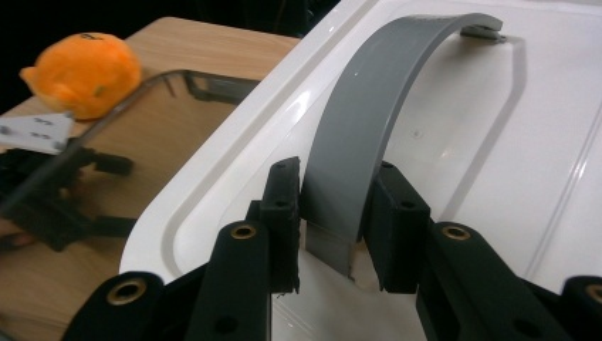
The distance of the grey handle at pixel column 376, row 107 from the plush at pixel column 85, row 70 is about 49 cm.
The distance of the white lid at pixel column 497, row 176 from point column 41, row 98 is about 56 cm.
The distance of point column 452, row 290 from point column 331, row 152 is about 5 cm.
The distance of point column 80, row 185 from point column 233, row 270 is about 34 cm.
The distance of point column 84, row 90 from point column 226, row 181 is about 40 cm.
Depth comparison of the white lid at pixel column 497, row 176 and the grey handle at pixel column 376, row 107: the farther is the white lid.
